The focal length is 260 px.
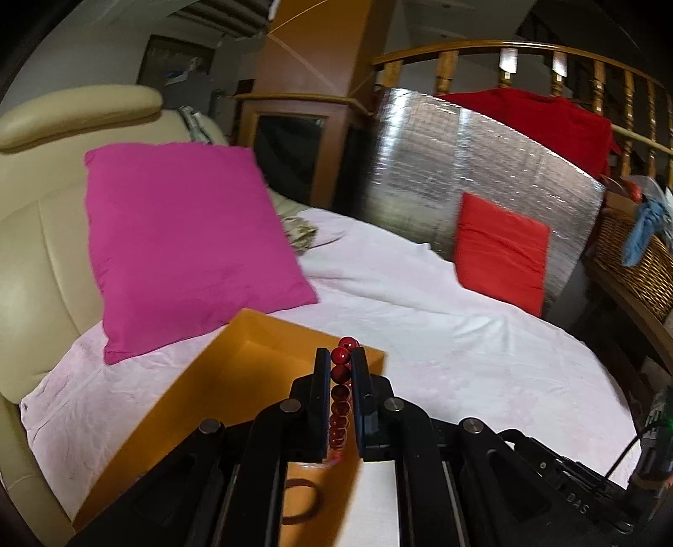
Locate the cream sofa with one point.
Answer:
(37, 202)

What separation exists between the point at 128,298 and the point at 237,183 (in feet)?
0.903

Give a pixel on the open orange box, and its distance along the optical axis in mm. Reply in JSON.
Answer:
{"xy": [235, 379], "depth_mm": 301}

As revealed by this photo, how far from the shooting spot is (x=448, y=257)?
3.254 ft

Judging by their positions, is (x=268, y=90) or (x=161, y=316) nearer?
(x=161, y=316)

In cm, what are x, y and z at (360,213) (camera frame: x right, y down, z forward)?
(10.2, -31.6, 104.3)

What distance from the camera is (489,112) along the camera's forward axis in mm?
665

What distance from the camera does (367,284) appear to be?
56.7cm

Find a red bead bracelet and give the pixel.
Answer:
(340, 396)

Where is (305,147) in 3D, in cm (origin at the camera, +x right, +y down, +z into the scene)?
(-10.4, -48.0, 78.1)

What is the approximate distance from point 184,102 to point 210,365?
434.7 centimetres

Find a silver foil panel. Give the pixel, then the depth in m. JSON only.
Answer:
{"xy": [462, 168], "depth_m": 0.813}

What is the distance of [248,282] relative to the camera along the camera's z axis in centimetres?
38.5

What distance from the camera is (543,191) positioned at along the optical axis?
71.3 centimetres

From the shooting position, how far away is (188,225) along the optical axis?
32.9 cm

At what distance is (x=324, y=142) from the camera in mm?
746

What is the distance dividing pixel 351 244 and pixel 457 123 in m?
0.669

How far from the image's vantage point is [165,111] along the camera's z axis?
0.502 meters

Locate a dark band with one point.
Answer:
(300,501)

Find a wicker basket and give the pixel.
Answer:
[639,261]

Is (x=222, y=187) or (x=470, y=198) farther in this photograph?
(x=470, y=198)

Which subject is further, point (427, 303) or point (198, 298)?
point (427, 303)

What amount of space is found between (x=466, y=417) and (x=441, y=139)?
2.992 feet
